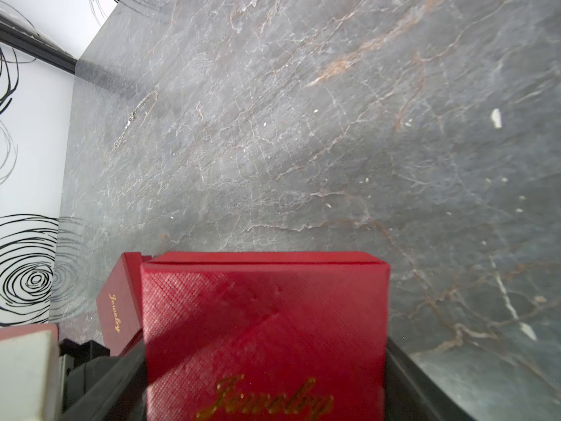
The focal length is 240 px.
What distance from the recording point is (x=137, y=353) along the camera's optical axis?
0.08 metres

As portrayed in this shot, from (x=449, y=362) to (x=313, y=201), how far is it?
106mm

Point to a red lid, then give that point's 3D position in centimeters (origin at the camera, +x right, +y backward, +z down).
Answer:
(263,302), at (-0.6, -7.7, 2.8)

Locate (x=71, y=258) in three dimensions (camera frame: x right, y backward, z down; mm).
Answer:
(-429, -451, 91)

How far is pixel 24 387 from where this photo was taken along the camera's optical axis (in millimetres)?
80

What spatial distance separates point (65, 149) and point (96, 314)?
495 millimetres

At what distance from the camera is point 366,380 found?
7.8cm

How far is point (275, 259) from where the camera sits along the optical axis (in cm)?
8.5

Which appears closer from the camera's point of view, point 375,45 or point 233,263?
point 233,263

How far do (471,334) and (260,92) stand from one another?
0.20 metres

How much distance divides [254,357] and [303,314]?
0.81 inches

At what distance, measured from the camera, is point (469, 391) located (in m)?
0.12

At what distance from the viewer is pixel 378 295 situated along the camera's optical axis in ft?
0.26

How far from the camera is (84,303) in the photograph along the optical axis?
15.26 inches

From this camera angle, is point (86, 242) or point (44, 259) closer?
point (86, 242)

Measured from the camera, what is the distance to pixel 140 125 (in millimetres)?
331

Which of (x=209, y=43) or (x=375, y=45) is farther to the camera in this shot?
(x=209, y=43)

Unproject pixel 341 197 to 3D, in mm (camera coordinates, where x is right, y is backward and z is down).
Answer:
(39, -157, -8)
